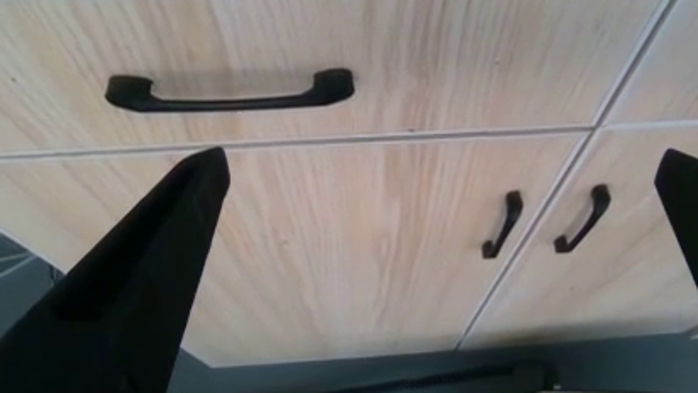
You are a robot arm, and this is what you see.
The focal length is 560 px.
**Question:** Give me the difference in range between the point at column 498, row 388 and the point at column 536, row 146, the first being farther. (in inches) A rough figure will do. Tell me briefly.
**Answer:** Close to 23 inches.

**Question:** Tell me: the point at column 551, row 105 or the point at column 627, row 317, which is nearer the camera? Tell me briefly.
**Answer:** Looks like the point at column 551, row 105.

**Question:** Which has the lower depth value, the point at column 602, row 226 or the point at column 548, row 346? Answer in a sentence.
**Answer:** The point at column 602, row 226 is closer to the camera.

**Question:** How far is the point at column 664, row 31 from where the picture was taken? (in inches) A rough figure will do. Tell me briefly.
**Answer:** Depth: 11 inches.

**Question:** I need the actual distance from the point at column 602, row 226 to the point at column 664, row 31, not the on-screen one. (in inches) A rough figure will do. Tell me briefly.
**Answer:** 10 inches or so.

